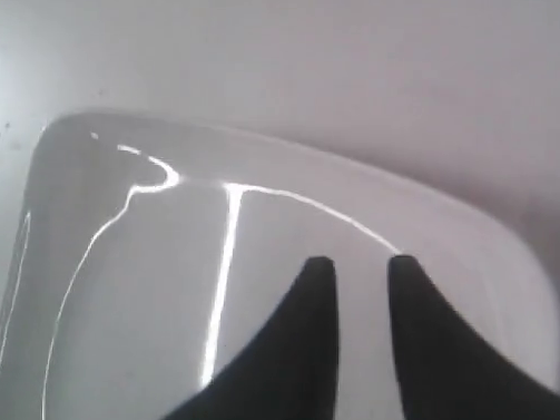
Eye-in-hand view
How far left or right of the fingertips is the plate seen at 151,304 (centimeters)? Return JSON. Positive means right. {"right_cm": -8.8}
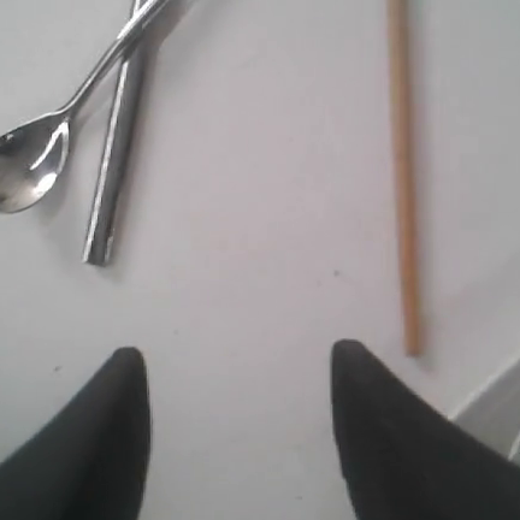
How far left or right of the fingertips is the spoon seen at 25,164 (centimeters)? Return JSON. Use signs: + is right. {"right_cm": -8.1}
